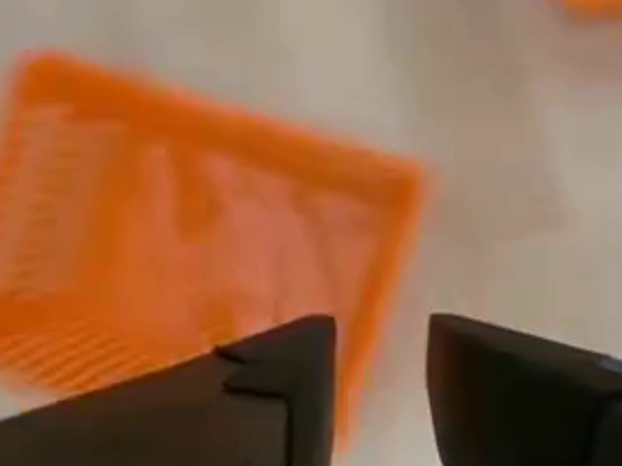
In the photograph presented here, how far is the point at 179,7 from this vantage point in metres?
0.302

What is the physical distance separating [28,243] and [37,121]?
4.6 centimetres

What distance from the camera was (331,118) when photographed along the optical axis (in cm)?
28.5

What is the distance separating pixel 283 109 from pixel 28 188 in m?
0.100

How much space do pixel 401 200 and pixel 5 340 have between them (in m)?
0.153

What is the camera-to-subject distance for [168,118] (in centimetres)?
29.9

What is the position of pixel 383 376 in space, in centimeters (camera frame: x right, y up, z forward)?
(2.7, -5.4, 27.8)

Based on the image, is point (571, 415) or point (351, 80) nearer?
point (571, 415)

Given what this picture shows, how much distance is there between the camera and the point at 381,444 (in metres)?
0.277

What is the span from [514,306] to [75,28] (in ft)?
0.704

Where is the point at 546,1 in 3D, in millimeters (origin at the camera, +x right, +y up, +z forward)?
(86, 85, 267)

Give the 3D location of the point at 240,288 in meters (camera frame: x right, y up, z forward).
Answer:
(-0.028, -0.022, 0.292)

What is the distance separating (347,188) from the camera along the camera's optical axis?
0.929 ft

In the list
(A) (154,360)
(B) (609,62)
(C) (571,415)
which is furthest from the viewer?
(A) (154,360)

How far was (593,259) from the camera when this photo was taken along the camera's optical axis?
0.856ft

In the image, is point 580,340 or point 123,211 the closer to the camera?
point 580,340

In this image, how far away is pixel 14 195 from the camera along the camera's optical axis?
25.4 cm

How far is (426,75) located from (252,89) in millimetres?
69

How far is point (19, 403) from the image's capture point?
31.5 cm

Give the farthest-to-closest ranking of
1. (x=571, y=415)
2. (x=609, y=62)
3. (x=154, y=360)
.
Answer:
(x=154, y=360) → (x=609, y=62) → (x=571, y=415)

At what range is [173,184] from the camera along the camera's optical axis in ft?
0.984

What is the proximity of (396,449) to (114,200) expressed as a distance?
15.1 cm

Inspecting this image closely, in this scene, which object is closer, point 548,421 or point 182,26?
point 548,421
